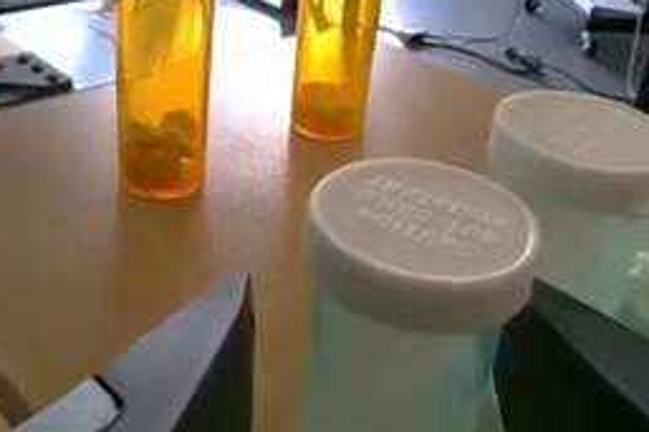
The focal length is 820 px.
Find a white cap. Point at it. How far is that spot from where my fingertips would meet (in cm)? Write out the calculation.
Where the fingertips would meet: pixel (387, 302), depth ≈ 10.9 cm
White cap: pixel (422, 233), depth ≈ 8.8 cm
Forward = object depth − fingertip depth = 8.8 − 10.9 = -2.1 cm
Right of the fingertips ≈ 0.2 cm
Down from the fingertips ≈ -1.1 cm
Total distance = √(forward² + right² + down²) = √((-2.1)² + 0.2² + (-1.1)²) = 2.4 cm
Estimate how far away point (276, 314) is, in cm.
16.9
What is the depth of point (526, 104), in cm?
11.9
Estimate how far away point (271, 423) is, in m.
0.143
